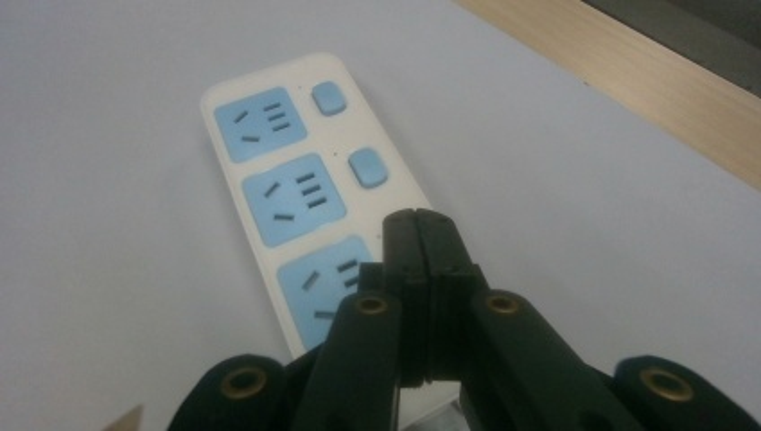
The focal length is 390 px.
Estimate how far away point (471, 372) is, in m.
0.074
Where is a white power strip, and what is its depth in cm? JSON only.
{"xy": [318, 175], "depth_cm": 16.3}
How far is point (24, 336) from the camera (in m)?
0.160
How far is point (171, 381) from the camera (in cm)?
15.3
